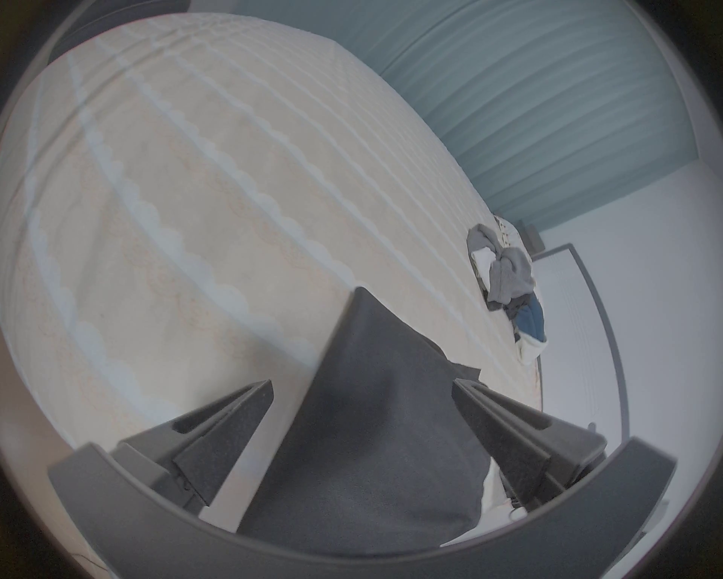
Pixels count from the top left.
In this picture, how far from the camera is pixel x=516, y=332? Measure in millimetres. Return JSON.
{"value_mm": 543}
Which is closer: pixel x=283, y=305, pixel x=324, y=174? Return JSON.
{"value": "pixel x=283, y=305"}
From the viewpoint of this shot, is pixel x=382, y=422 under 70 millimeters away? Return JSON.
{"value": false}
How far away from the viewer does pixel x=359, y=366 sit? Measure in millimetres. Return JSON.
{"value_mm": 139}
